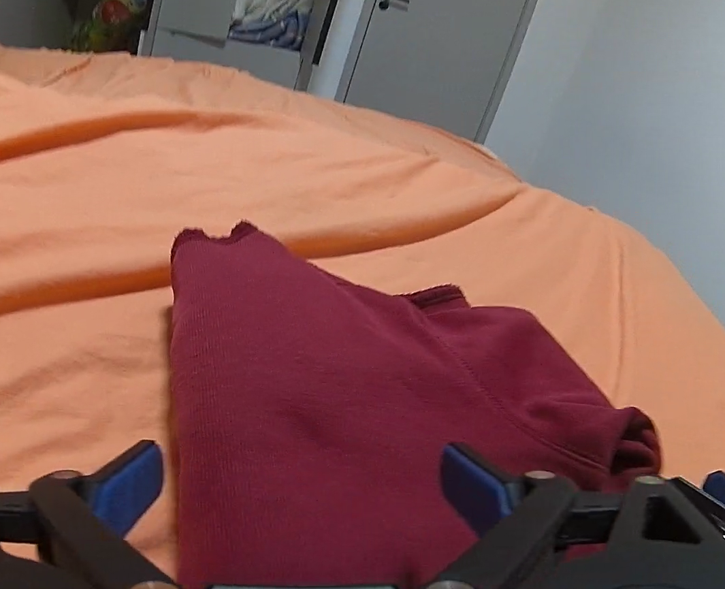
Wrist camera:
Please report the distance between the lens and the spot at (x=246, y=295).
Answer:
about 24 cm
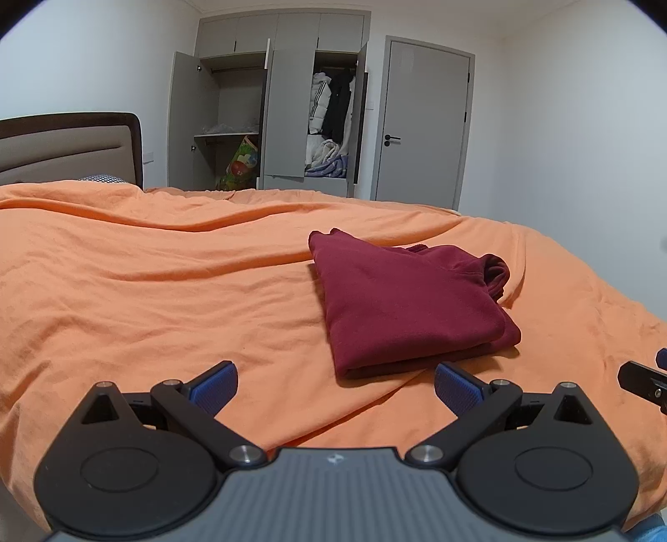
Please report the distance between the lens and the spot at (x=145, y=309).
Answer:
about 29 cm
